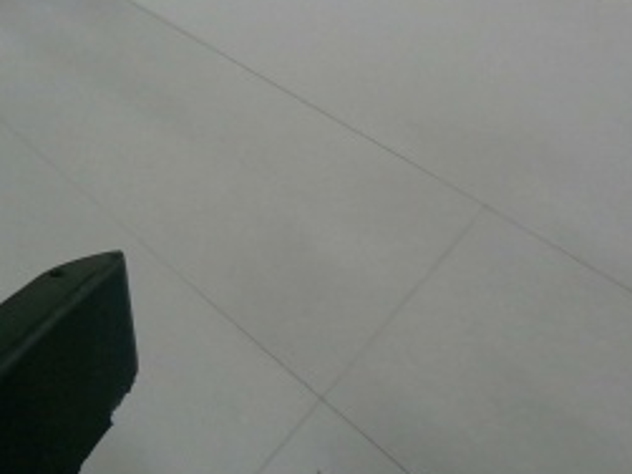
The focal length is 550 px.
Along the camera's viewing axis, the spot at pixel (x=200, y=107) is 25.4 centimeters out.
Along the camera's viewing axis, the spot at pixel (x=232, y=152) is 23.7 centimeters out.
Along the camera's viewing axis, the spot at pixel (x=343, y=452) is 16.9 centimeters out.
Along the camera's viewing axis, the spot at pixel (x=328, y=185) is 22.1 centimeters out.
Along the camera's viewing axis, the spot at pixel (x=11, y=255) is 22.8 centimeters out.
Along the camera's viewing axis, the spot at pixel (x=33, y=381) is 6.8 centimeters out.
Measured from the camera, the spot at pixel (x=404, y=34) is 25.8 centimeters away.
